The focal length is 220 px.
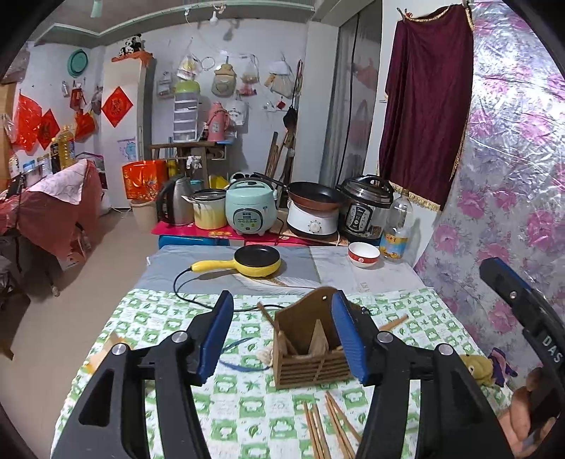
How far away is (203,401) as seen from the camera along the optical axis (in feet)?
0.93

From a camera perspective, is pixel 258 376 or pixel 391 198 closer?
pixel 258 376

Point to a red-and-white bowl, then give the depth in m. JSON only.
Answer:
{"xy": [363, 254], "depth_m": 0.737}

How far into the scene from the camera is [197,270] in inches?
24.08

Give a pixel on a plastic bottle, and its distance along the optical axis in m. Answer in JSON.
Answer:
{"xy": [397, 230], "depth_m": 0.765}

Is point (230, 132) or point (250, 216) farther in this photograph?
point (230, 132)

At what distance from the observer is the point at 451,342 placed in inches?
15.92

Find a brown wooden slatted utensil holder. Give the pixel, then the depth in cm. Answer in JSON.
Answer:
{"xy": [311, 347], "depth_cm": 32.4}

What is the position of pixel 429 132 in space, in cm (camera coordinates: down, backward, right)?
(-44.2, -66.3, 59.7)

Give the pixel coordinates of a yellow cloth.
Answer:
[478, 367]

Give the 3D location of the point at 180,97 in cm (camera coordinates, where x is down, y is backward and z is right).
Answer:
(-128.5, -148.7, -92.9)

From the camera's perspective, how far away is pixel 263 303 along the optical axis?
0.55 m

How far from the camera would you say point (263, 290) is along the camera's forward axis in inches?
24.15

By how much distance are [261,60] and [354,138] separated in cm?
133.4

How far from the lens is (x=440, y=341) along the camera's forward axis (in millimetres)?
416

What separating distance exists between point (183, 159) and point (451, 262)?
2.09m

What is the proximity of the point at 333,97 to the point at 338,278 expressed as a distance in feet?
6.63

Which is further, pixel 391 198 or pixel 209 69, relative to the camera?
pixel 209 69

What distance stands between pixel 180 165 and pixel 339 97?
5.733ft

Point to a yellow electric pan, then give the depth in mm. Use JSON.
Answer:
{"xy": [255, 261], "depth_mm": 675}

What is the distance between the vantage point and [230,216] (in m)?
0.86

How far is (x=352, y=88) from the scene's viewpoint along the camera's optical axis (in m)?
1.83
